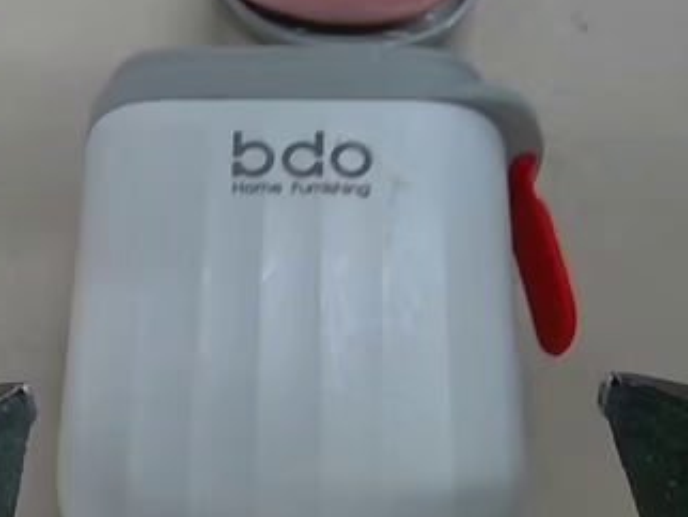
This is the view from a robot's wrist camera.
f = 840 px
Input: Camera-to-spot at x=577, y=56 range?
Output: Its depth is about 18.0 cm.
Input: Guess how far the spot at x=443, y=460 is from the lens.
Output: About 10.3 cm from the camera.
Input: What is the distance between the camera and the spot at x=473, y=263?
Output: Depth: 11.8 cm.
